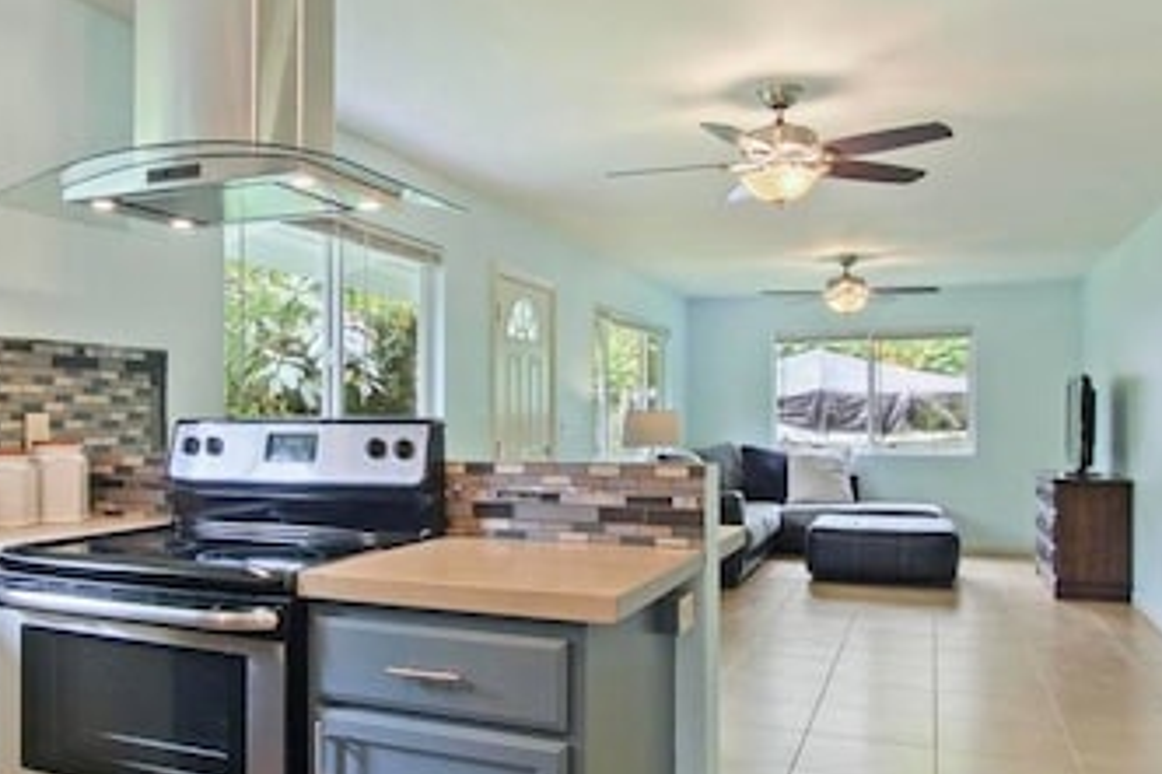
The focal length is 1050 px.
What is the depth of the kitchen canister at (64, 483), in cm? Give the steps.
Endpoints: (61, 443), (61, 523)
Physical size ≈ 21.1 cm
Size in the image = 523 - 443 = 80 px
Depth = focal length * physical size / size in the image = 1050 * 21.1 / 80 = 276.9 cm
